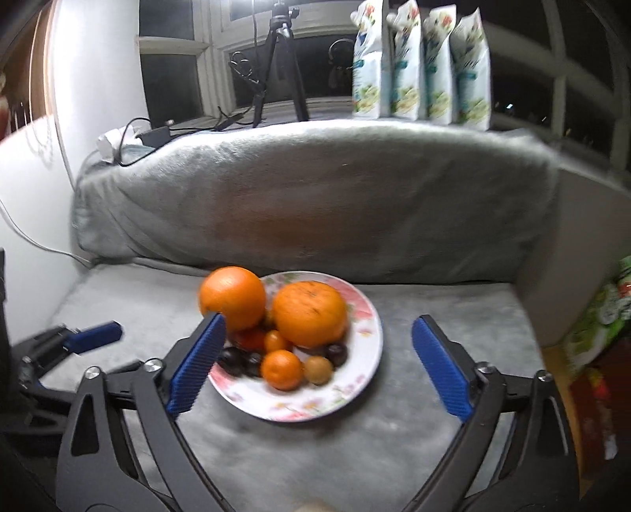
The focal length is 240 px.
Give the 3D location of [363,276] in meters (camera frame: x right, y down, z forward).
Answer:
(0.058, 0.036, 0.305)

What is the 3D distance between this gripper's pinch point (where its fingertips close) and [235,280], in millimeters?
115

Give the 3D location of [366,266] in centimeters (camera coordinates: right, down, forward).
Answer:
(6.1, 2.2, 29.7)

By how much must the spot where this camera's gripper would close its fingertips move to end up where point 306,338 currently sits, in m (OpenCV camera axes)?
(-0.011, 0.046, 0.081)

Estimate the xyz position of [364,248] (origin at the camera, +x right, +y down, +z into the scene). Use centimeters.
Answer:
(5.6, 0.0, 28.3)

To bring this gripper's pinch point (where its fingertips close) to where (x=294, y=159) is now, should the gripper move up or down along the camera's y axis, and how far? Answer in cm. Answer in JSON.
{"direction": "up", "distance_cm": 12.7}

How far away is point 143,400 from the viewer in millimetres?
49

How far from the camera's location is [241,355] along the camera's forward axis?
207mm

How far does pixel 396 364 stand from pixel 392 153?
0.209 metres

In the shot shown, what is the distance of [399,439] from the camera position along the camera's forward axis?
15.1cm

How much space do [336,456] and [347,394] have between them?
0.198 ft

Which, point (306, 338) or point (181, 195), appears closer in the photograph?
point (306, 338)

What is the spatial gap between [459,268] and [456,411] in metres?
0.250

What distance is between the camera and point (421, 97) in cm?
31.3

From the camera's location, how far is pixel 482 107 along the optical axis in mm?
284

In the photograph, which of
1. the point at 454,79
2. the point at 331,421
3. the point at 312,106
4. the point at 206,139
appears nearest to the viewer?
the point at 331,421

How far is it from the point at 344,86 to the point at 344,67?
9.0 centimetres

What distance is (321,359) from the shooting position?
20.4cm

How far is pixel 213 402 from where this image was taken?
0.193 m

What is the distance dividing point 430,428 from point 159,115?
3.710ft

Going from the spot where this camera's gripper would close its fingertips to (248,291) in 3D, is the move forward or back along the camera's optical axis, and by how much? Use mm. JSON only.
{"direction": "forward", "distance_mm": 86}

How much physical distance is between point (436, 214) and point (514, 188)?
10.5cm

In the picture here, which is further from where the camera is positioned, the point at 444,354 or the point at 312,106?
the point at 312,106

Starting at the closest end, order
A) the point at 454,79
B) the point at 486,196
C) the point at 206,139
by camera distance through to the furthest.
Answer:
1. the point at 486,196
2. the point at 206,139
3. the point at 454,79

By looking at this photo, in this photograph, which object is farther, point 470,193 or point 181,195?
point 181,195

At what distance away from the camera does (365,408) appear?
183mm

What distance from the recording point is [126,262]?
1.299ft
